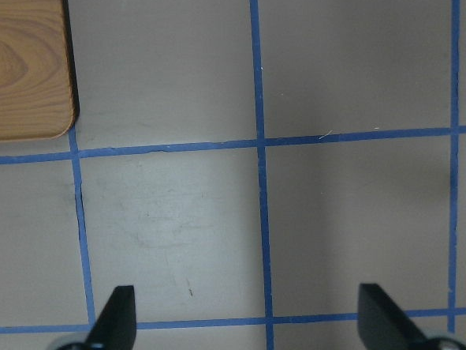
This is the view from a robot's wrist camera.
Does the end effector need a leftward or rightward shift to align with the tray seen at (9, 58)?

Left

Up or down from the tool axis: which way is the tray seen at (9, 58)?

Up

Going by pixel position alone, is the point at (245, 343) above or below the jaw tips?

Below

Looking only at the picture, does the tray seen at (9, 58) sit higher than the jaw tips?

Yes

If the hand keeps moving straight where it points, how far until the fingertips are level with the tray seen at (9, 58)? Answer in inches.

12.5 inches

